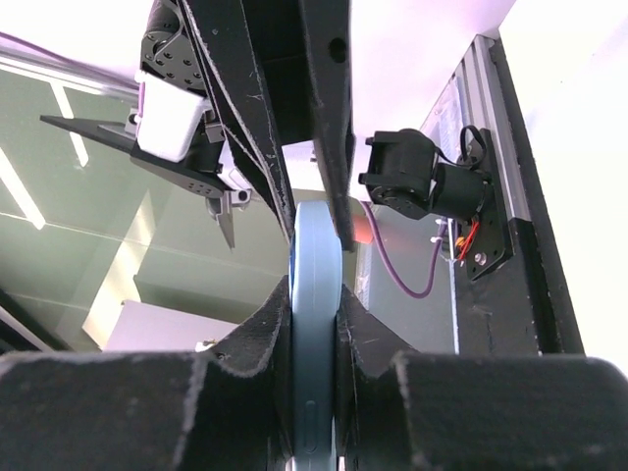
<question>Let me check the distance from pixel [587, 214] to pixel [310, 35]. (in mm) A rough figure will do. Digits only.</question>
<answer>283</answer>
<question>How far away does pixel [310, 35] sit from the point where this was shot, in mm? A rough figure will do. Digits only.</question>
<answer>149</answer>
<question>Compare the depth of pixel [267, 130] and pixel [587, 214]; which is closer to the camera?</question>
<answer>pixel [267, 130]</answer>
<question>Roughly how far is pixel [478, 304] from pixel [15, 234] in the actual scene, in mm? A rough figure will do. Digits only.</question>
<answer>2468</answer>
